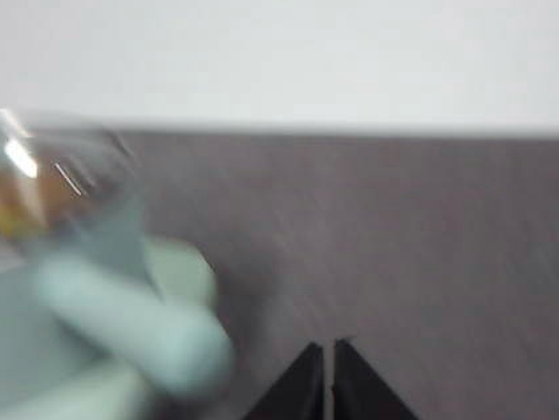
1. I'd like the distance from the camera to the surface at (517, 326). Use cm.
About 39.2 centimetres.
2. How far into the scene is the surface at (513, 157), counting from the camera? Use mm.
About 637 millimetres.
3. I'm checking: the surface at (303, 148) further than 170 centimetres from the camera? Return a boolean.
False
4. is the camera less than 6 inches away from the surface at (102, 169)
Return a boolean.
False
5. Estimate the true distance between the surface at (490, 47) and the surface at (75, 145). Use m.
About 0.485 metres.
